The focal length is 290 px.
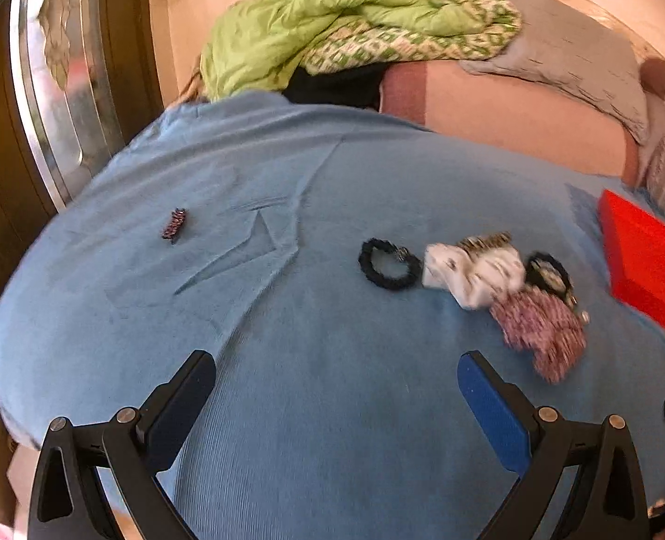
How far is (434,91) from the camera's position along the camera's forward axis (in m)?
0.523

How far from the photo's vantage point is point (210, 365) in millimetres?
100

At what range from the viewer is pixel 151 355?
17.2 cm

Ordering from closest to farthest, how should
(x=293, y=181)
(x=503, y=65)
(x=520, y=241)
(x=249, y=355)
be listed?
(x=249, y=355) < (x=520, y=241) < (x=293, y=181) < (x=503, y=65)

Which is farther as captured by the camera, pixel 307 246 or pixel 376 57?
pixel 376 57

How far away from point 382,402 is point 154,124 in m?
0.757

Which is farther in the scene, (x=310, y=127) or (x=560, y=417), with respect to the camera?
(x=310, y=127)

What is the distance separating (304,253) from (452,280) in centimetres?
12.8

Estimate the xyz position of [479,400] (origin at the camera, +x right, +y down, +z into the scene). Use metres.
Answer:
(0.050, 0.045, 0.081)

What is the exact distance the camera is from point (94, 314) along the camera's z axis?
192 millimetres

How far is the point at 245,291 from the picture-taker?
0.715ft

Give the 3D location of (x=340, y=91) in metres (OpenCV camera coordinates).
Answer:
(0.017, -0.438, 0.600)

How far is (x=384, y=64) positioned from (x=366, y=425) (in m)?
0.700

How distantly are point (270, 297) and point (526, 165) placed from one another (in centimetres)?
54.4

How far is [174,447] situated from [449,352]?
0.175 m

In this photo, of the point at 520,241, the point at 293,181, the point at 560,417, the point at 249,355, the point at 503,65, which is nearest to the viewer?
the point at 560,417

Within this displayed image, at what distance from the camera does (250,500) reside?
11.4 centimetres

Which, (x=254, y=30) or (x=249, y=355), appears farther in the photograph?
(x=254, y=30)

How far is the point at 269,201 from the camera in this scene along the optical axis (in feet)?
1.023

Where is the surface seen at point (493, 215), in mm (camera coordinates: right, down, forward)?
(201, -68, 312)

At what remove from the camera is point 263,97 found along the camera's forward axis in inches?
21.51

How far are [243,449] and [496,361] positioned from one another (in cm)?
17.6

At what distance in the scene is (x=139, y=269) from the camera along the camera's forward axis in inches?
9.08
